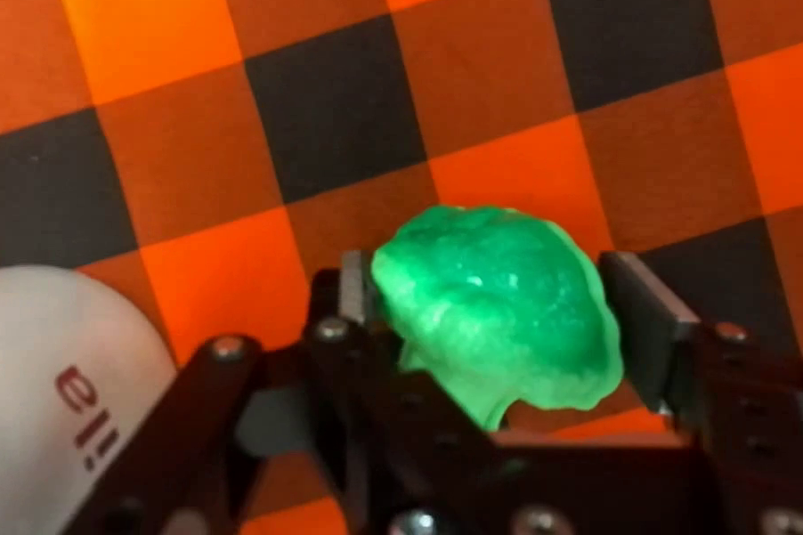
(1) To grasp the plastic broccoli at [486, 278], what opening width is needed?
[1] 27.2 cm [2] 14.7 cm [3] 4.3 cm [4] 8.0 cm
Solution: 3
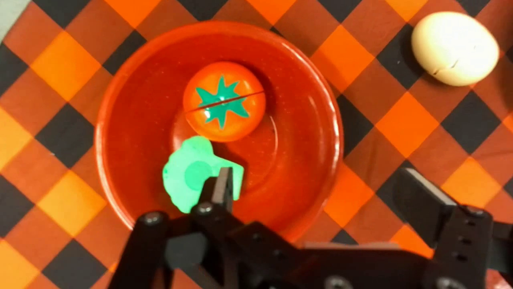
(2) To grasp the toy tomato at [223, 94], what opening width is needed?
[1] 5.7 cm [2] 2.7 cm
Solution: 1
